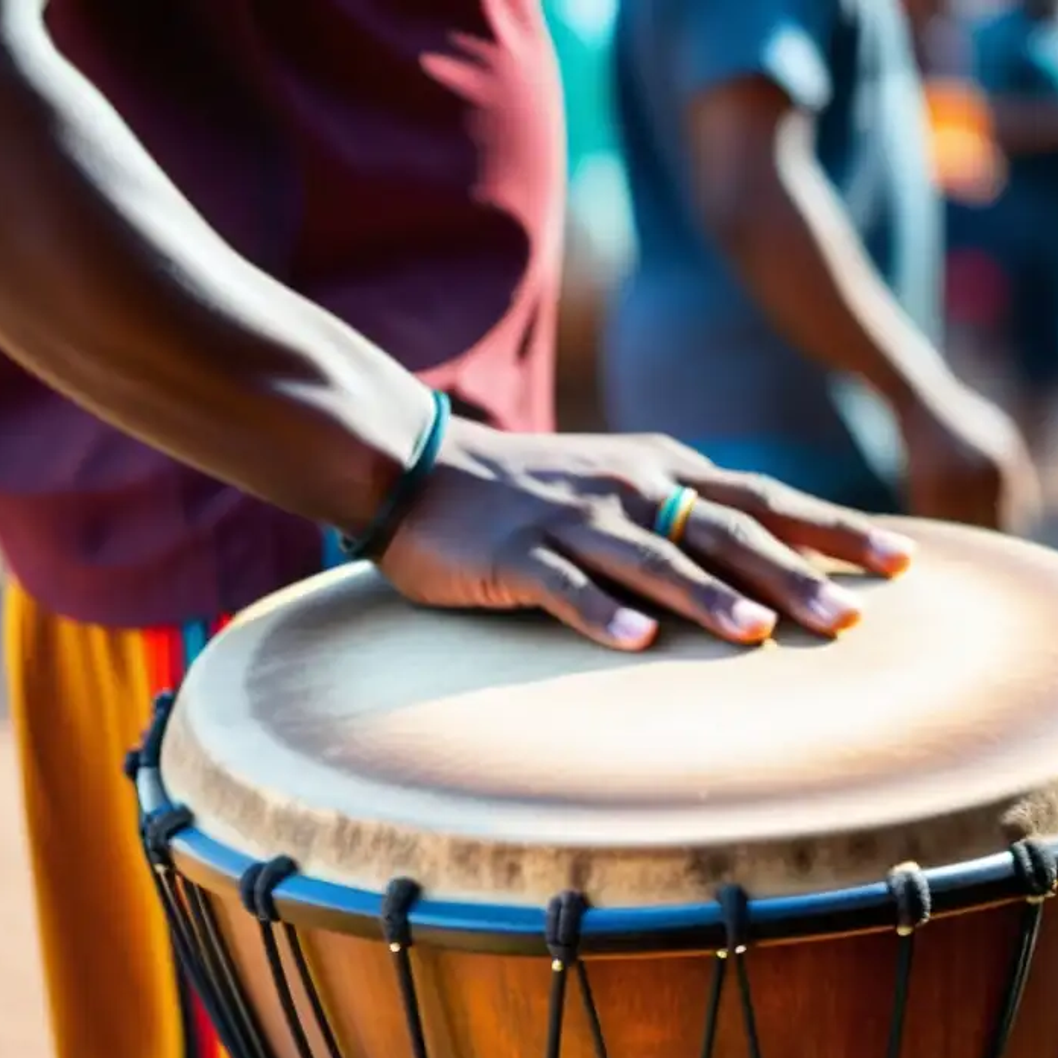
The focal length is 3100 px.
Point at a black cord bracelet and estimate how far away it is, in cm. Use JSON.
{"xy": [402, 490], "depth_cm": 113.3}
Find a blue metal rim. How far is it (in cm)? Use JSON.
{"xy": [684, 920], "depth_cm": 100.7}
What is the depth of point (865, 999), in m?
1.055
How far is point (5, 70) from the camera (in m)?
1.091
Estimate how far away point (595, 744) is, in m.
1.056
